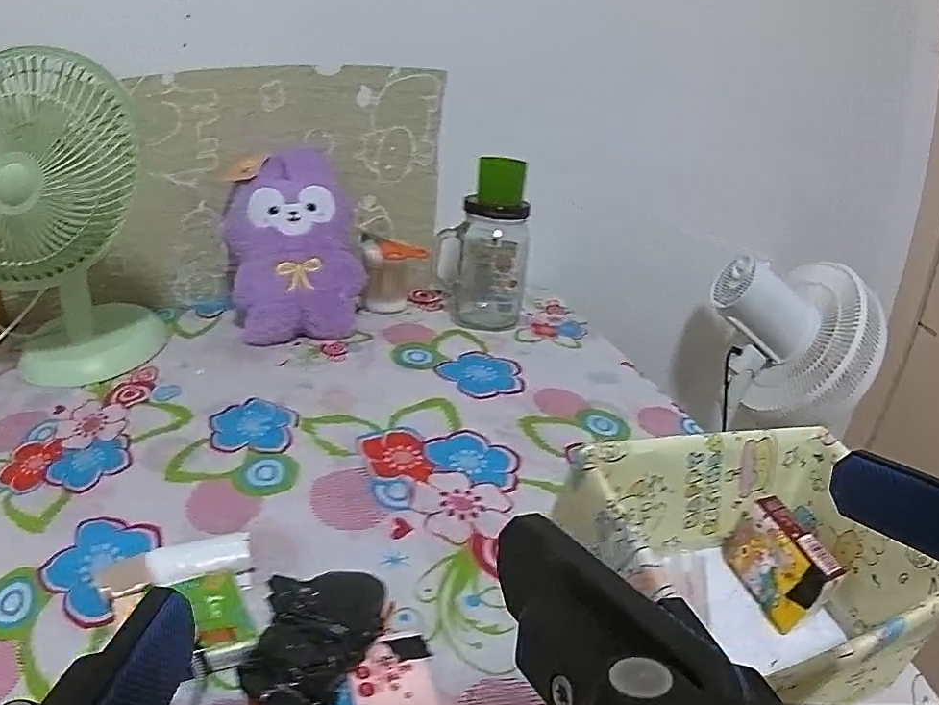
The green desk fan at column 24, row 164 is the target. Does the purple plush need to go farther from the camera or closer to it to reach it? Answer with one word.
closer

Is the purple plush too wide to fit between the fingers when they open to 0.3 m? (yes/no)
no

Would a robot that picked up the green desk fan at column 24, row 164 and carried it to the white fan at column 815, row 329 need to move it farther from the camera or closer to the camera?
farther

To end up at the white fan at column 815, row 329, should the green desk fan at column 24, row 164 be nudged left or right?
right

